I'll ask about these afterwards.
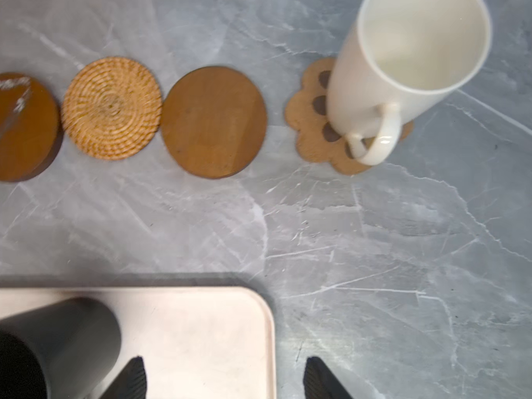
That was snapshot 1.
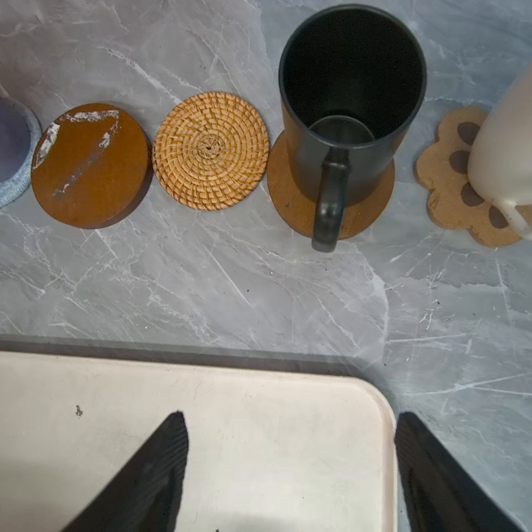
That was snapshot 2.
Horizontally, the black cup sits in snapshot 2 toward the right.
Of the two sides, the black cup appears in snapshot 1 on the left.
